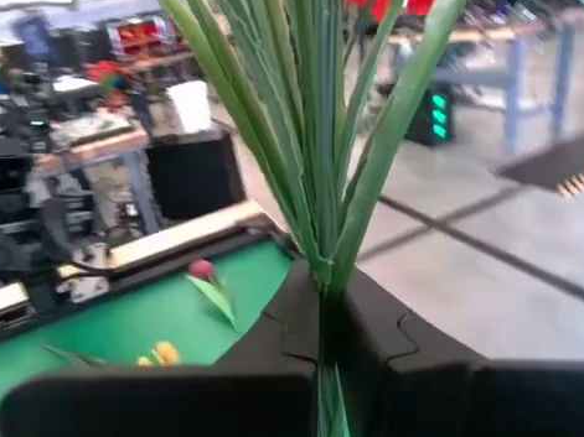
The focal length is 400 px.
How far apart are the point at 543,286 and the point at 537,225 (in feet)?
1.659

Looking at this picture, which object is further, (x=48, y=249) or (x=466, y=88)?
(x=466, y=88)

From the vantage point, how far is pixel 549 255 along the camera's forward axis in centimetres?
185.9

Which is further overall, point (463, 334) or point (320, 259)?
point (463, 334)

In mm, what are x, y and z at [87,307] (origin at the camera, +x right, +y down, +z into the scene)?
(-320, 139, 615)

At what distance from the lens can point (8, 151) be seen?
403mm

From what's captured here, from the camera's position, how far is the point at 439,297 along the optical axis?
173.4cm

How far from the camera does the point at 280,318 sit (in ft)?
0.237

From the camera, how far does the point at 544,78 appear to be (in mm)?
3246

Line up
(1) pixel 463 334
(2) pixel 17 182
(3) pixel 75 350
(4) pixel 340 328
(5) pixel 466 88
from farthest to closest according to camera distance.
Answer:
(5) pixel 466 88 → (1) pixel 463 334 → (3) pixel 75 350 → (2) pixel 17 182 → (4) pixel 340 328

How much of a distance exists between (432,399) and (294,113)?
6.3 cm

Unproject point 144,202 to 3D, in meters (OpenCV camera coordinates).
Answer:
(-0.763, -0.084, 2.048)

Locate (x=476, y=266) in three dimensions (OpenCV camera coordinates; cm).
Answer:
(84.7, 22.2, 187.6)

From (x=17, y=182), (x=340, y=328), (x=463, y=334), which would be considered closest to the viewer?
(x=340, y=328)

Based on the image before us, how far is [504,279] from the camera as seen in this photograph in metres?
1.769

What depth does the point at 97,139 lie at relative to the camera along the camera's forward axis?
1788mm

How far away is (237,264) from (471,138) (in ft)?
10.274

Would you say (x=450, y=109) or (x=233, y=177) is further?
(x=450, y=109)

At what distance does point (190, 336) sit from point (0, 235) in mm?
250

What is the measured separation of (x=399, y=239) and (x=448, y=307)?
571 mm

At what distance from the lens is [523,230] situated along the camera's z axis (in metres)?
2.059

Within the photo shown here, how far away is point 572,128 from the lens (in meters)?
3.102

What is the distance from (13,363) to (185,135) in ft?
7.530
